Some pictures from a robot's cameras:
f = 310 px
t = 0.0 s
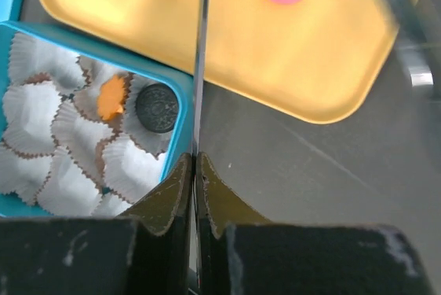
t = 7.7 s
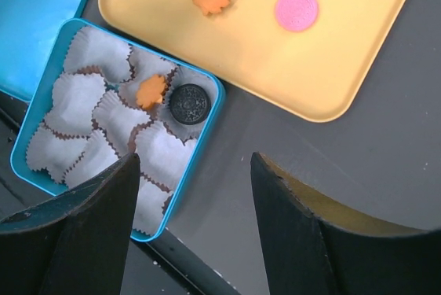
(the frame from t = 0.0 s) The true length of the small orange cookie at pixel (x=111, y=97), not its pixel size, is 4.1 cm.
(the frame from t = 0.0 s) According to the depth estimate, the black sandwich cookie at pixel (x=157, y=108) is 28.1 cm from the camera.
